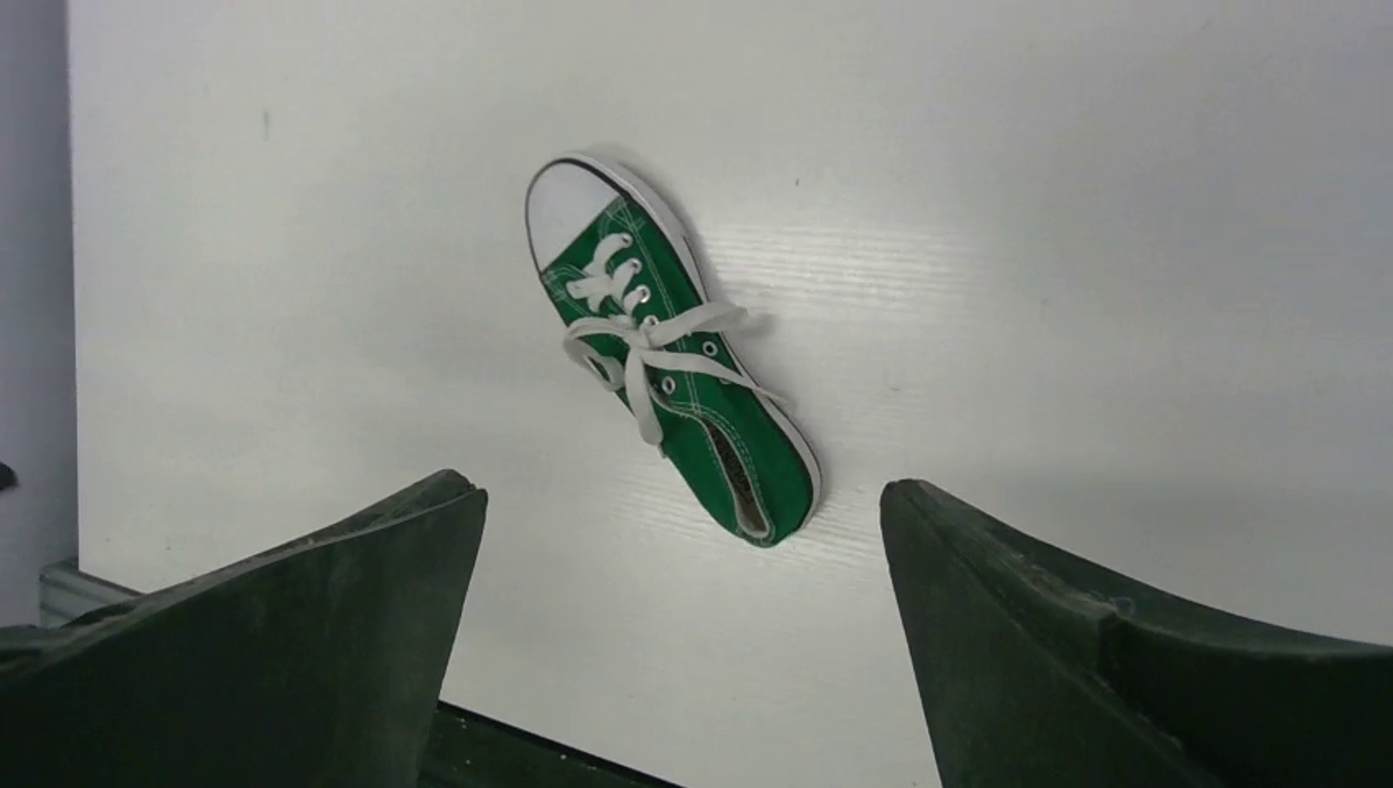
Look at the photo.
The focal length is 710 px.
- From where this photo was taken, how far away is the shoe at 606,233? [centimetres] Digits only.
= 39.5
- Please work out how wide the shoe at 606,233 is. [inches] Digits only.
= 3.3
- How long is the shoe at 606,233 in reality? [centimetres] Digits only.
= 25.2
